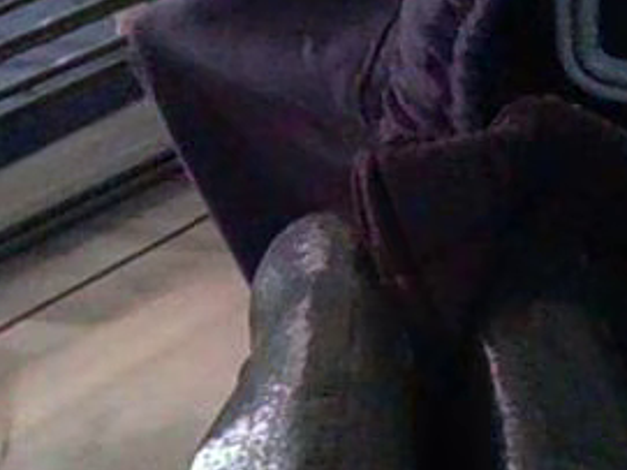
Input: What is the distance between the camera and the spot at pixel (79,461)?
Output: approximately 1025 millimetres
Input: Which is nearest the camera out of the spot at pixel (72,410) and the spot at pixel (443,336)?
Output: the spot at pixel (443,336)
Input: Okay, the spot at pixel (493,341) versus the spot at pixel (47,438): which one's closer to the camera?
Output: the spot at pixel (493,341)
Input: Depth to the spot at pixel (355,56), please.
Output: approximately 181 millimetres
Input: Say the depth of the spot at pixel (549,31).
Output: approximately 152 millimetres
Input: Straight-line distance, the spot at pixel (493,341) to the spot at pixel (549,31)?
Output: approximately 97 millimetres
